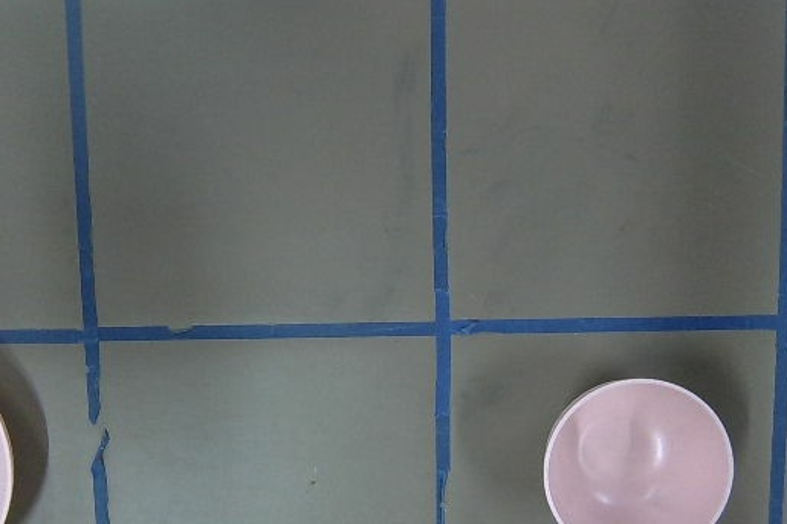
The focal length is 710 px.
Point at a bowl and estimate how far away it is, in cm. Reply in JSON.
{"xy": [638, 454], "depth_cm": 49.5}
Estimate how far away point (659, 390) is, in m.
0.467
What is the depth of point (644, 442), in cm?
49.3
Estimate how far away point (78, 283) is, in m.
0.484
